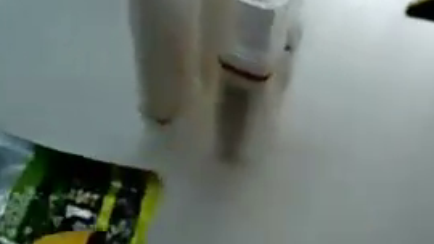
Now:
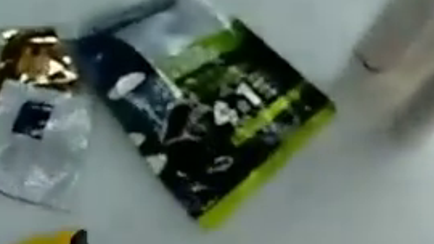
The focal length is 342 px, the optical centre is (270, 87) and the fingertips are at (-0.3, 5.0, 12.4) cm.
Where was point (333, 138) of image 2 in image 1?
[174, 203]
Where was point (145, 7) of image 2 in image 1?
out of view
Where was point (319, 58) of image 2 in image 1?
[123, 133]
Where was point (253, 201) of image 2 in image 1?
out of view
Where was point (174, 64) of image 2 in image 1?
[7, 222]
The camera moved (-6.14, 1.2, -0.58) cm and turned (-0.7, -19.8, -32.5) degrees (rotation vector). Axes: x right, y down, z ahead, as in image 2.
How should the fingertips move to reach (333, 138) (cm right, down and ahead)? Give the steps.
Match in image 1: (174, 203)
Lens distortion: too large to triangulate
Depth by eye ~ 21.3 cm
Right of the camera = (x - centre x) * depth / focal length = (333 - 270) * 21.3 / 342 = 3.9 cm
Down from the camera = (y - centre y) * depth / focal length = (138 - 87) * 21.3 / 342 = 3.2 cm
From the fingertips = (right, down, depth) - fingertips = (3.9, 3.2, 21.3) - (-0.3, 5.0, 12.4) = (4.2, -1.8, 8.9) cm
Between the fingers? no
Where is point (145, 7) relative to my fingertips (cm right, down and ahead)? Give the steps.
Match in image 1: out of view, so can't triangulate
Depth by eye ~ 22.6 cm
Right of the camera ~ -8.9 cm
Down from the camera ~ -5.7 cm
From the fingertips = (right, down, depth) - fingertips = (-8.9, -5.7, 22.6) - (-0.3, 5.0, 12.4) = (-8.6, -10.7, 10.2) cm
Between the fingers? no
